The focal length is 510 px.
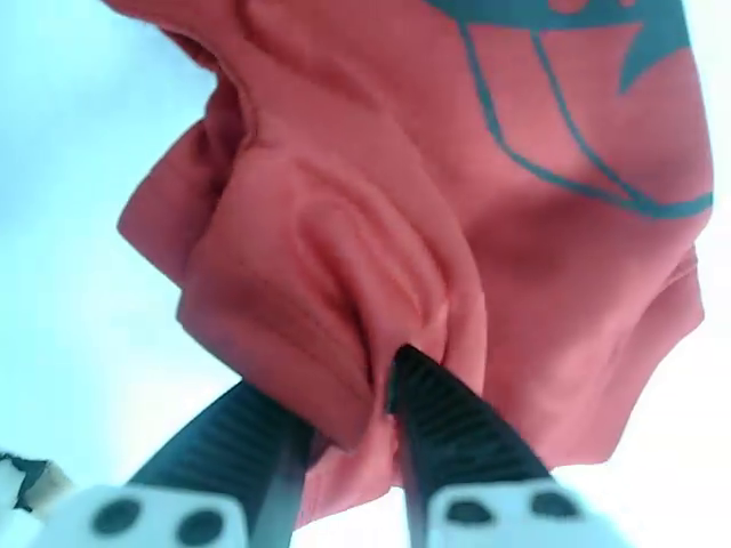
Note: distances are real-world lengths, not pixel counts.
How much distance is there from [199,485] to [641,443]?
18.8cm

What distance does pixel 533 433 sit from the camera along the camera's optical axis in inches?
6.44

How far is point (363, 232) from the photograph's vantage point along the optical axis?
0.441 feet

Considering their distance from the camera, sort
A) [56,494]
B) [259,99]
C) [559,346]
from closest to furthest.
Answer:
[259,99], [559,346], [56,494]

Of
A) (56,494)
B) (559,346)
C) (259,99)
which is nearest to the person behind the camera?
(259,99)

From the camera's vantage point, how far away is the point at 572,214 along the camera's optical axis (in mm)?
153

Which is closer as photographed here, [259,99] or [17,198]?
[259,99]

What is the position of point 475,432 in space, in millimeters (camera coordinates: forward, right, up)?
(96, 18, -29)

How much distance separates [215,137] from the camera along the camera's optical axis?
0.447 feet

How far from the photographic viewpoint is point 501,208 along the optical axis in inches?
6.00

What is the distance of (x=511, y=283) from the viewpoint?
156 millimetres

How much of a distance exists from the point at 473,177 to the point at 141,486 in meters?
0.11

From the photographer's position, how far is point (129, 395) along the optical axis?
192 mm

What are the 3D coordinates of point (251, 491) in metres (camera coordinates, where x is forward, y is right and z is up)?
(0.083, -0.020, -0.035)

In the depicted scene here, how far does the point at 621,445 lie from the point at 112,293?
0.20 meters

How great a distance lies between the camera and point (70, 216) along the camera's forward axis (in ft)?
0.54

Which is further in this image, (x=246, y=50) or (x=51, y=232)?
(x=51, y=232)

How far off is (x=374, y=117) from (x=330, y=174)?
0.067 ft

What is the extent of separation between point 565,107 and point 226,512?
0.428ft

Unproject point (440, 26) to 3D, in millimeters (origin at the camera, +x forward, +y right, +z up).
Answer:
(135, 16, 65)

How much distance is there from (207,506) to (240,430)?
0.02m

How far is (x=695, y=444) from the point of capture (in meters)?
0.21
